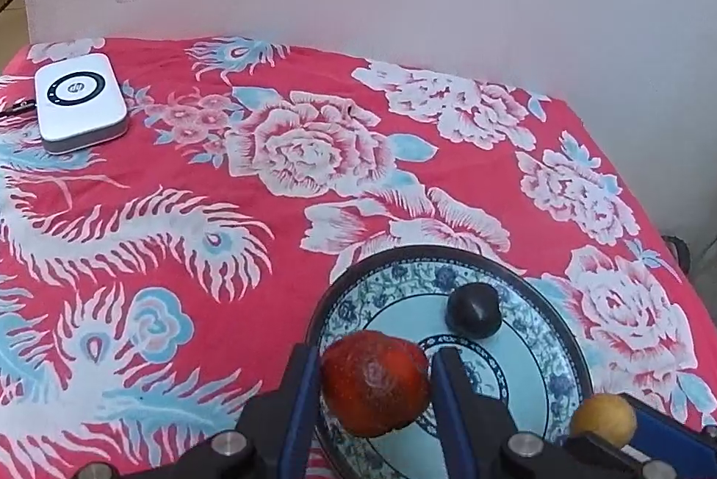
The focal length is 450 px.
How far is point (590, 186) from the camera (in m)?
0.366
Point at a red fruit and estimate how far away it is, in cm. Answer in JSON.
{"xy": [376, 384], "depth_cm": 11.2}
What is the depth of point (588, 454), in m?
0.125
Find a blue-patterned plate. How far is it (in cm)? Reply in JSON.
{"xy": [545, 329], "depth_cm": 23.0}
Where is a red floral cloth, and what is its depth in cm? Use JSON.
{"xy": [170, 255], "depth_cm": 20.4}
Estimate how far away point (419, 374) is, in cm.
11.8
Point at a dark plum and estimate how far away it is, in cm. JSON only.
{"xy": [473, 310], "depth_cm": 20.8}
